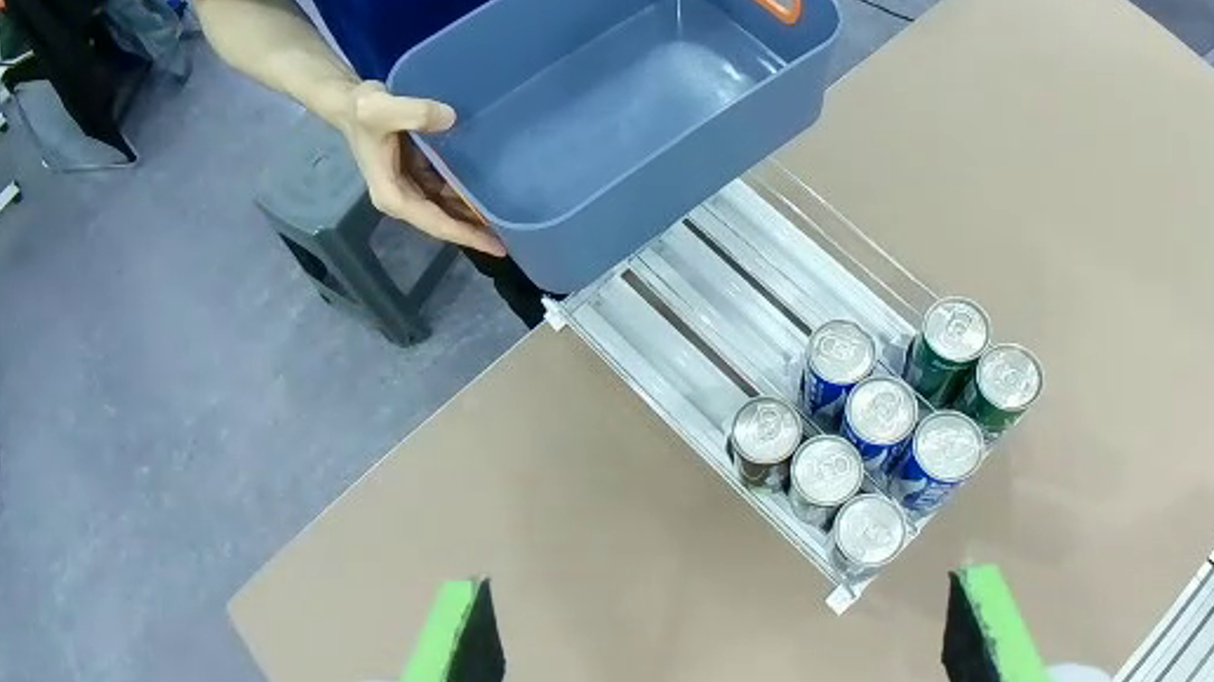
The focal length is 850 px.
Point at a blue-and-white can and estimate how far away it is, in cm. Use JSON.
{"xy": [878, 405], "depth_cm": 59.3}
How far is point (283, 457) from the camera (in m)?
1.664
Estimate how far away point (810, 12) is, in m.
0.579
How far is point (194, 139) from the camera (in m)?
2.019
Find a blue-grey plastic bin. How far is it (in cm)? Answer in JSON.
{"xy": [638, 71], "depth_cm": 64.9}
